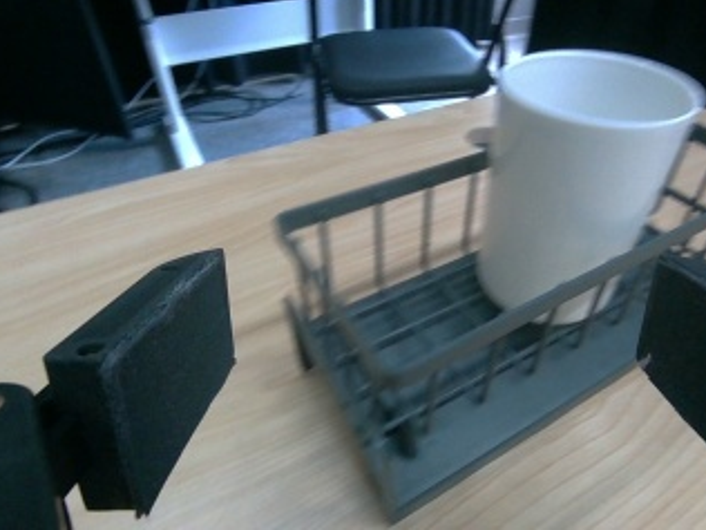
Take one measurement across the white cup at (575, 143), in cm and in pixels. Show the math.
True span ≈ 11.9 cm
Endpoints: (495, 301), (621, 54)
Apparent span = √((621 - 495)² + (301 - 54)²) = 277 px
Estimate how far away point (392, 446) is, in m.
0.208
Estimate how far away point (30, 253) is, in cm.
33.5
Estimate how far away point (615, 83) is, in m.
0.206
